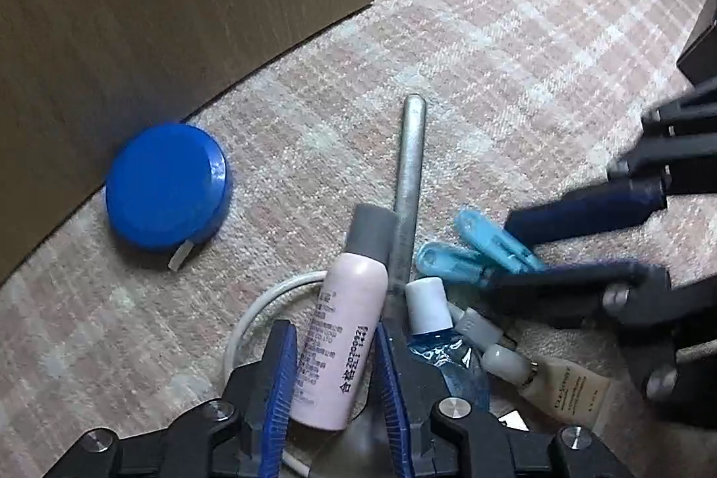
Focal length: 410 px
The pink bottle — how wide is it in reality, in centimeters? Just the number.

1.9

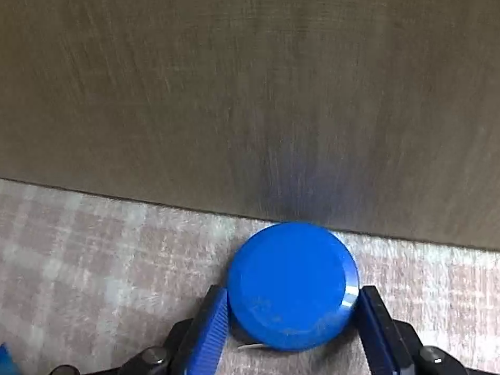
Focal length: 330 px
The blue disc — how wide is it in reality, in centimeters? Just the number.

4.6

